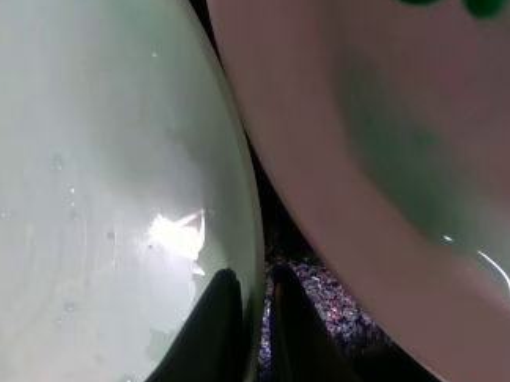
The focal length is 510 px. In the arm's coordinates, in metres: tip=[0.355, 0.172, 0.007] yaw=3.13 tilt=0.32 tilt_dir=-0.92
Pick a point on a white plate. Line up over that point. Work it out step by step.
White plate: pixel (0, 172)
Spot straight below the gripper: (254, 286)
Gap right in the picture ≈ -0.056 m
Gap up in the picture ≈ 0.020 m
Picture right, in the arm's axes = (cos(yaw), sin(yaw)) = (cos(3.13), sin(3.13)) = (-1.000, 0.012)
Picture up, in the arm's axes = (-sin(yaw), cos(yaw)) = (-0.012, -1.000)
Move = gap right * picture right + gap up * picture up = -0.056 * (-1.000, 0.012) + 0.020 * (-0.012, -1.000) = (0.056, -0.021) m
New position = tip + move = (0.355, 0.172) + (0.056, -0.021) = (0.411, 0.151) m
Length of the move = sqrt(0.056^2 + (-0.021)^2) = 0.060 m
Lined up already (within 0.02 m)? 0.060 >= 0.02, so no
